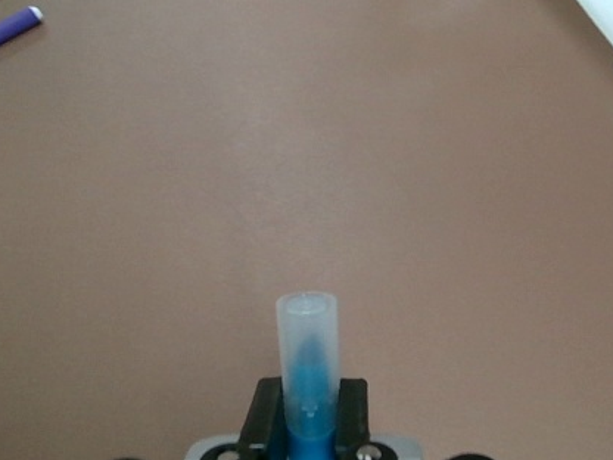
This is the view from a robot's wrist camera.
The blue marker located at (x=313, y=356) — depth, in cm? Answer in a sentence. Looking through the camera, the blue marker located at (x=313, y=356) is about 14.5 centimetres away.
Where along the depth axis is the point at (x=438, y=182), counting from the camera, in cm? Answer in a sentence. Relative to the camera, the point at (x=438, y=182) sits at a depth of 39.8 centimetres.
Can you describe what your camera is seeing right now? I'm looking at a plain brown surface, with a blue marker with a clear, frosted cap held between my black gripper fingers. Part of a purple cylindrical object with a white end shows in the top left corner, and the edge of something pale is in the top right corner.
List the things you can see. Blue capped marker, black gripper fingers, purple cylindrical object, pale object's edge, brown surface
Is the point at (x=550, y=131) located more distant from the camera compared to the point at (x=534, y=413)? (Y/N) Y
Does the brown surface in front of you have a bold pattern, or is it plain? Plain, no bold pattern
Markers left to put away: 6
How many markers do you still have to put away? 6 markers
